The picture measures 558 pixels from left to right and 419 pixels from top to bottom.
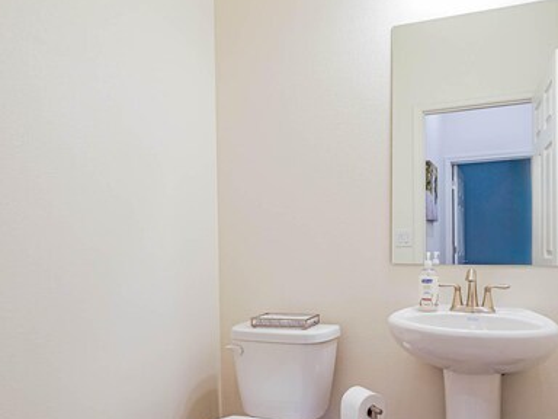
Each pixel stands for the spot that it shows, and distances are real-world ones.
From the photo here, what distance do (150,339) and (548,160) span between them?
1554 mm

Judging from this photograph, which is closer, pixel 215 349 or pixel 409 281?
pixel 409 281

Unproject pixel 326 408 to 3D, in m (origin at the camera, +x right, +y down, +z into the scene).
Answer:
(0.19, 0.79, 1.66)

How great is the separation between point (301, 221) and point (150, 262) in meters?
0.62

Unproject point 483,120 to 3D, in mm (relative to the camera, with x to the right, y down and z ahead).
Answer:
(752, -323, 1560)

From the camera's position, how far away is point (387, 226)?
1.68m

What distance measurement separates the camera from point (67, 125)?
4.62 feet

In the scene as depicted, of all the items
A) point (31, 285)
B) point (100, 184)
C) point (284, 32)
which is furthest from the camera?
point (284, 32)

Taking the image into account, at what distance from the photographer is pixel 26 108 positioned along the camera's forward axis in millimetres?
1305

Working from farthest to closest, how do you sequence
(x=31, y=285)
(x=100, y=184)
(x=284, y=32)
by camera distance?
(x=284, y=32)
(x=100, y=184)
(x=31, y=285)

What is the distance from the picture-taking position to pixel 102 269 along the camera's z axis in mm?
1474

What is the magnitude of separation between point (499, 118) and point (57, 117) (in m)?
1.44

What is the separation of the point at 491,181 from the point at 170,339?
4.46ft

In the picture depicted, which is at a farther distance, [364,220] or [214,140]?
[214,140]

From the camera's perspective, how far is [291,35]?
194 cm

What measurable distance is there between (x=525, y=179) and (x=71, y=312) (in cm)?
156

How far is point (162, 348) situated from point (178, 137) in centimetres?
83

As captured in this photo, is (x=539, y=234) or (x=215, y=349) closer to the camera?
(x=539, y=234)

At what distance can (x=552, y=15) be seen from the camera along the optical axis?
1462 millimetres

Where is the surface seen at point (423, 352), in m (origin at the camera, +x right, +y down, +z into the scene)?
(0.42, 0.42, 1.20)

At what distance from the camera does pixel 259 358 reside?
162cm

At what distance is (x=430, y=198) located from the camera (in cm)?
163

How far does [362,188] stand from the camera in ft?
5.71
